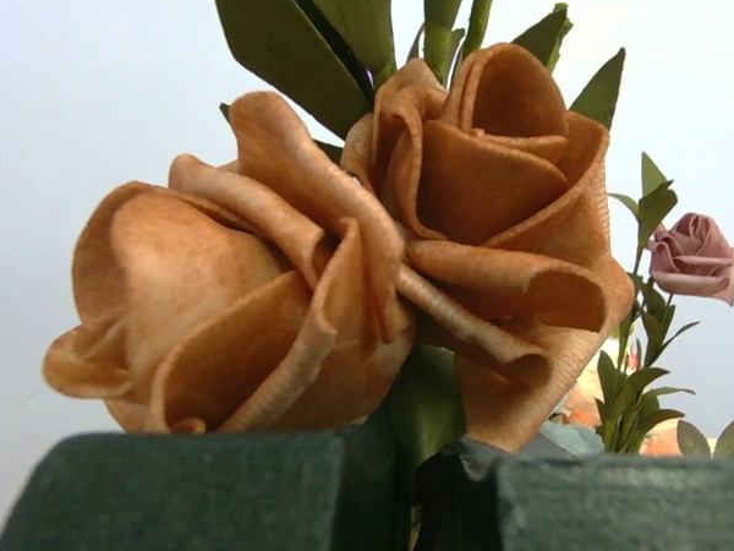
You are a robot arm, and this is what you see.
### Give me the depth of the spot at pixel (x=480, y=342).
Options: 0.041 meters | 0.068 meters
0.068 meters

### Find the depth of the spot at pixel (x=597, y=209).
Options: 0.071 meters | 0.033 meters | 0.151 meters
0.071 meters

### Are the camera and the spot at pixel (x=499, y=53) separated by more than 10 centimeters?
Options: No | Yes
No

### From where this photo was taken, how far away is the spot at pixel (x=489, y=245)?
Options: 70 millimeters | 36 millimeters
70 millimeters

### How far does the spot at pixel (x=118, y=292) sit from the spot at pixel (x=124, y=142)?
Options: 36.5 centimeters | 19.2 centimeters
36.5 centimeters

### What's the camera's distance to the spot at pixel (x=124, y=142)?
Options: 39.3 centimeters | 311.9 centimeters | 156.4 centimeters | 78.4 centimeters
39.3 centimeters

